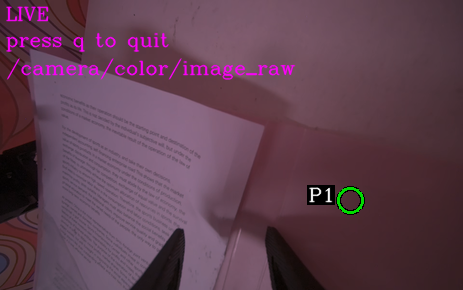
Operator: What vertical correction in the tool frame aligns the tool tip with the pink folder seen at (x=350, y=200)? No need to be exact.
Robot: Up 32 mm
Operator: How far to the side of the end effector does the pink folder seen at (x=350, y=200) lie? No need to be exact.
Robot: Right 60 mm
